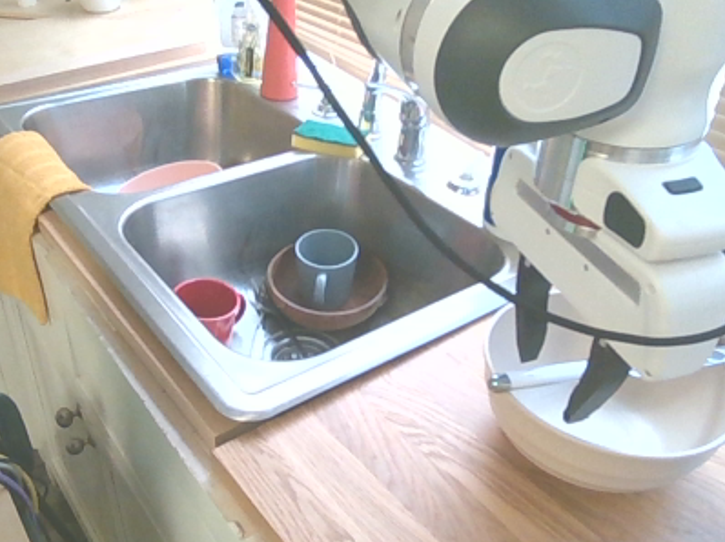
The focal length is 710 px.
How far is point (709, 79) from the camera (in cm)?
36.9
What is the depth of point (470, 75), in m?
0.334
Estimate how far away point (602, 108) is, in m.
0.345
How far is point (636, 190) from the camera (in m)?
0.379
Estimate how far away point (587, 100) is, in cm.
34.1
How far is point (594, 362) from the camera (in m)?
0.471
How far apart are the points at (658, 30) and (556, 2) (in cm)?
5.7
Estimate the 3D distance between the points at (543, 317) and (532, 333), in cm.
1.6
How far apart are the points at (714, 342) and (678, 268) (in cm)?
5.6
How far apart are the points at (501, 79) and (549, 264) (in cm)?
19.8
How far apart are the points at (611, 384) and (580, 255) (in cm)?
9.2
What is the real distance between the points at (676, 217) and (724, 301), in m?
0.058
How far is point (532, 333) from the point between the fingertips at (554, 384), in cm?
4.3
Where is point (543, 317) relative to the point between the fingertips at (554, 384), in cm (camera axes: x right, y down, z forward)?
-0.5, -5.1, 1.0
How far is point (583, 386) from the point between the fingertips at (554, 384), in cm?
5.7
